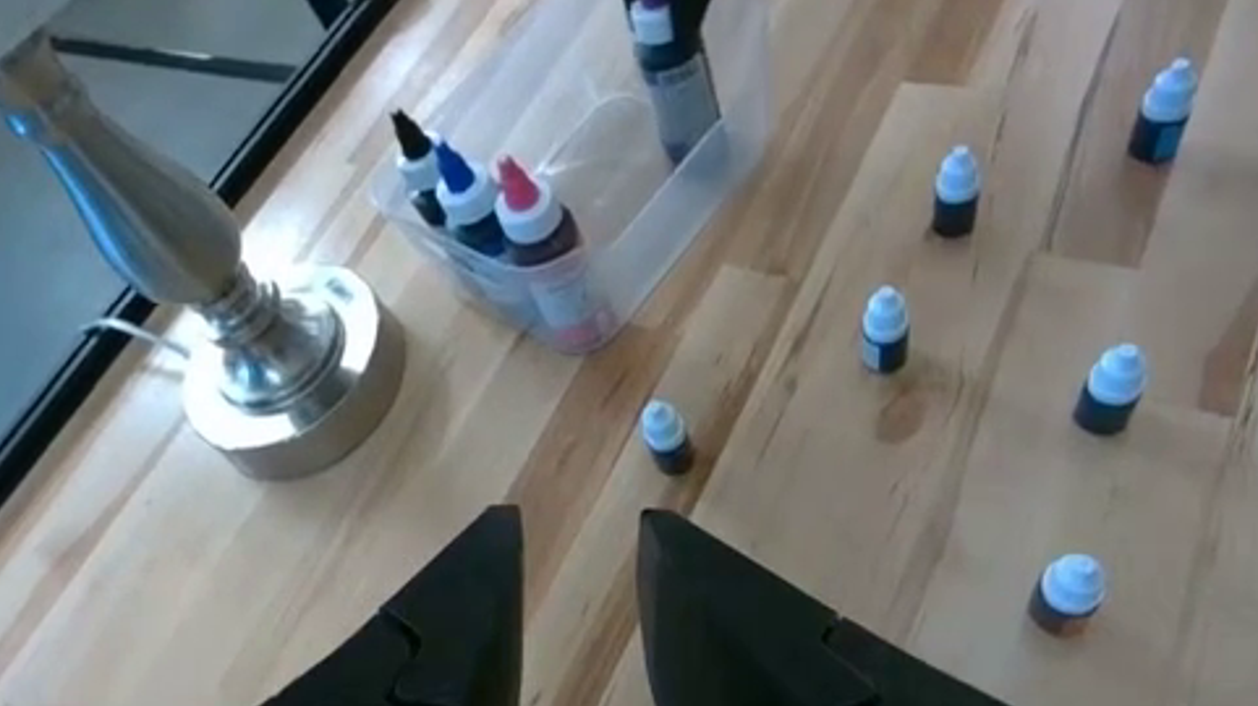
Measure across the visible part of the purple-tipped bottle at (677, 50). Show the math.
Physical span ≈ 3.2 cm
Opposite edges: (640, 62), (703, 43)
Span in pixels = √((703 − 640)² + (62 − 43)²) = 66 px
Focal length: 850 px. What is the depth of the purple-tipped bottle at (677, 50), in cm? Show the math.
Depth = focal length × physical span ÷ span in pixels = 850 × 3.2 ÷ 66 = 41.2 cm
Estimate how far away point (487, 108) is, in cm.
59.0
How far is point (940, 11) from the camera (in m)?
0.49
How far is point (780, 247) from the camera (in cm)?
44.7
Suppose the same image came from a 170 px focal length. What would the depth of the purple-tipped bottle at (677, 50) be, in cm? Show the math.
Depth = focal length × physical span ÷ span in pixels = 170 × 3.2 ÷ 66 = 8.2 cm
